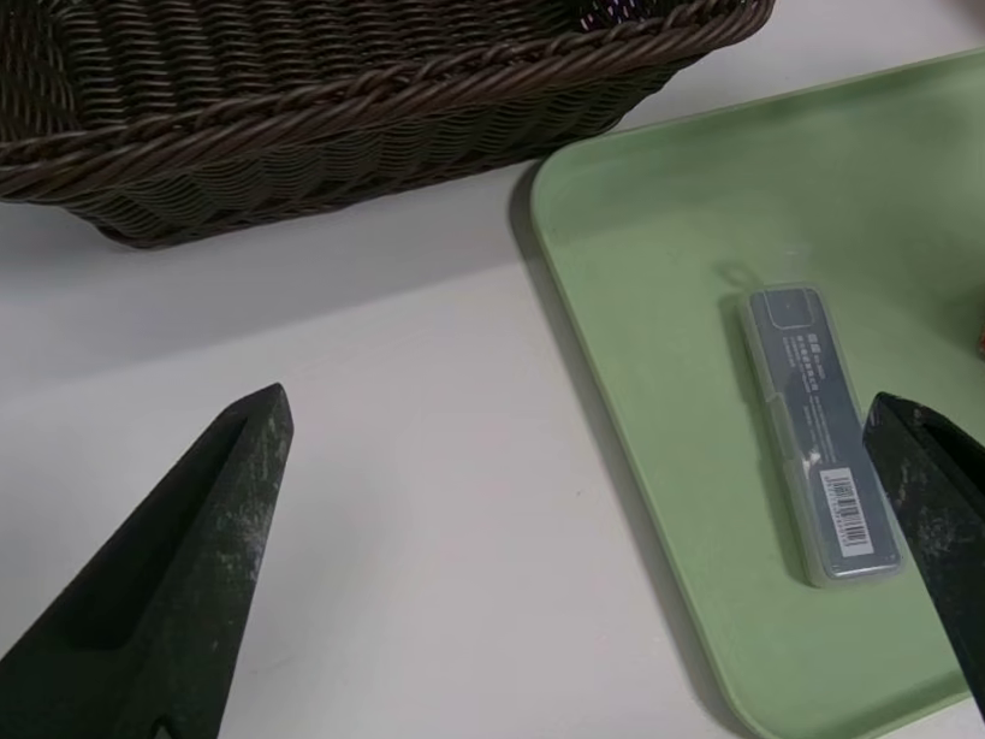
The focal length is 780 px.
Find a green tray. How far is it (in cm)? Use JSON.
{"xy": [840, 184], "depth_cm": 36.3}
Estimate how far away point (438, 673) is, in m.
0.281
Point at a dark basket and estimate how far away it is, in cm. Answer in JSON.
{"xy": [194, 118], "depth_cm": 23.1}
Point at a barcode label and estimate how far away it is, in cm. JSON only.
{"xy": [846, 509], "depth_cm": 29.6}
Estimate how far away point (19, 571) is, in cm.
28.0
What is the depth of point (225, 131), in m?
0.231
